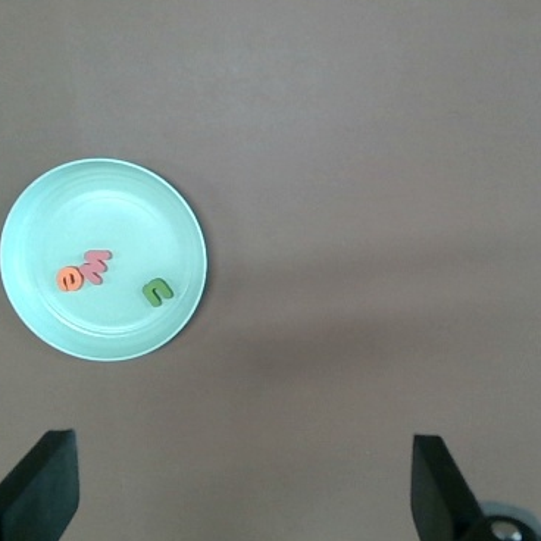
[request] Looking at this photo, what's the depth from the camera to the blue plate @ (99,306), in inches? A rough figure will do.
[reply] 22 in or so.
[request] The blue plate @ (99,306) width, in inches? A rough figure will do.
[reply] I'd say 8 in.
